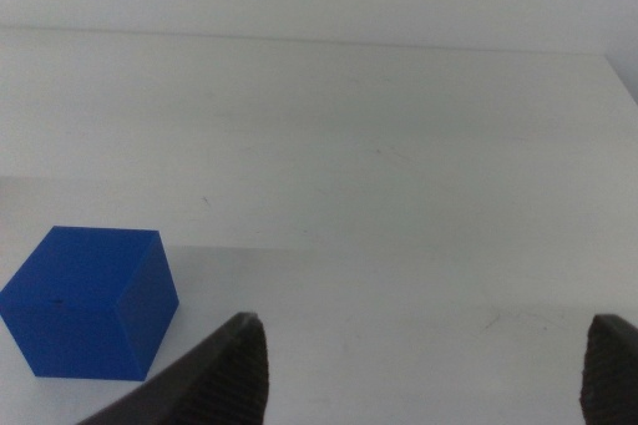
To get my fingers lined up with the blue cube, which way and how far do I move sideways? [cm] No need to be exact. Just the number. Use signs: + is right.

-14

